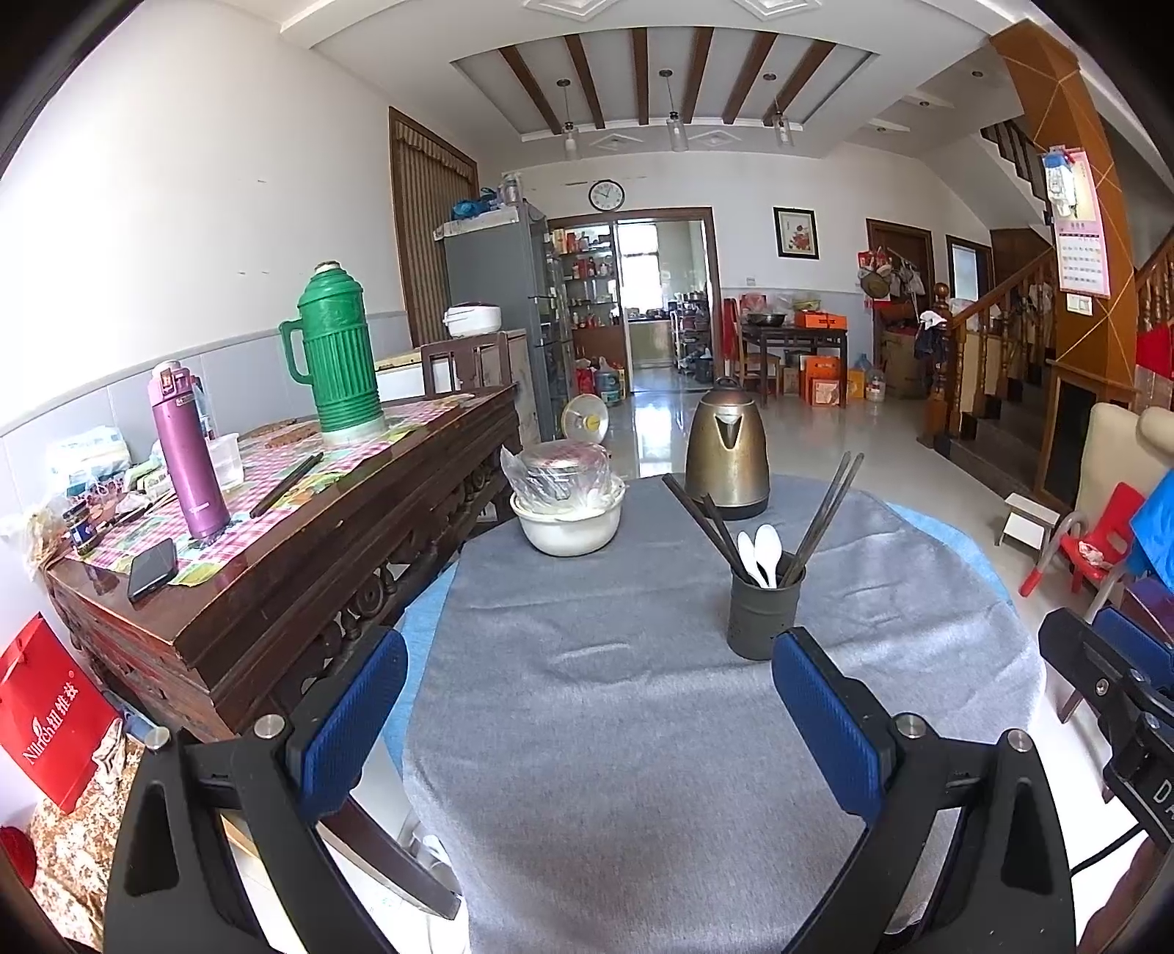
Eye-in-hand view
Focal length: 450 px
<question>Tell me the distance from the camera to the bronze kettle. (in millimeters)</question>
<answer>716 millimeters.</answer>
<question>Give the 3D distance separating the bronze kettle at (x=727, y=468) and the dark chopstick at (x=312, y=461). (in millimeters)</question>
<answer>680 millimeters.</answer>
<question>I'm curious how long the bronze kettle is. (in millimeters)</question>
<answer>242 millimeters.</answer>
